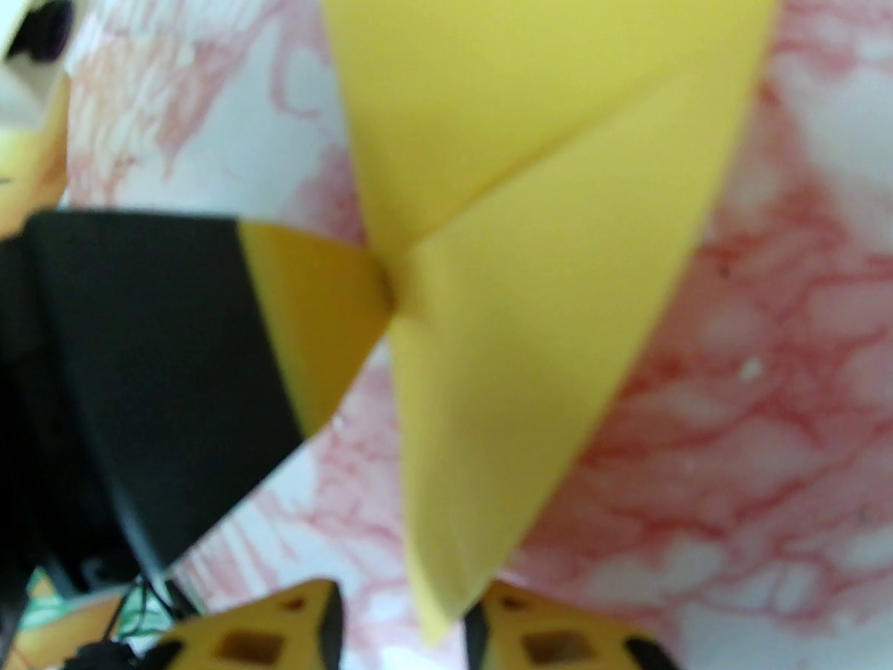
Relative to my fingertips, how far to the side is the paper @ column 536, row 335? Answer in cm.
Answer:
1.9 centimeters right
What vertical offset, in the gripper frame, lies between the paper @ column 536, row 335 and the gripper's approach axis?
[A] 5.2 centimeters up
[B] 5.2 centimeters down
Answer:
[A] 5.2 centimeters up
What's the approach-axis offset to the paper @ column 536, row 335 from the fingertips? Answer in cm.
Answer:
1.5 centimeters
